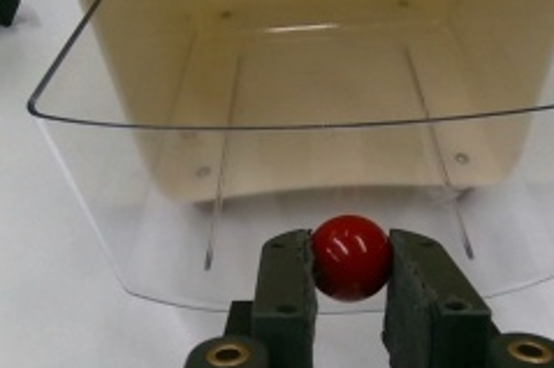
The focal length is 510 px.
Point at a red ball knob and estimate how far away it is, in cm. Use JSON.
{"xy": [351, 258], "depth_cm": 9.6}
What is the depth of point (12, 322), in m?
0.168
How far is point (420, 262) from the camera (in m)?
0.088
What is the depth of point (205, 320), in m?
0.166
